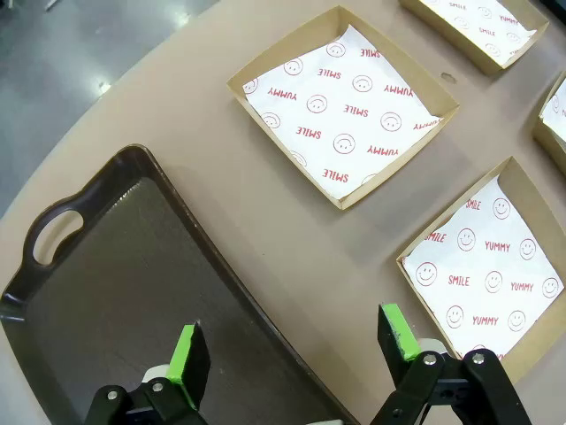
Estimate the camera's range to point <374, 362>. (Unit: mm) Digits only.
225

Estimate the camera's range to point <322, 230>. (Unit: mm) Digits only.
247

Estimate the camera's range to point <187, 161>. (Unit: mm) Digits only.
273

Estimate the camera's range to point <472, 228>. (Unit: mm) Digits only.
231

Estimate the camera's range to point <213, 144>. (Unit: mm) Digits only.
272

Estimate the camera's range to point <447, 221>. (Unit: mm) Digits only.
233

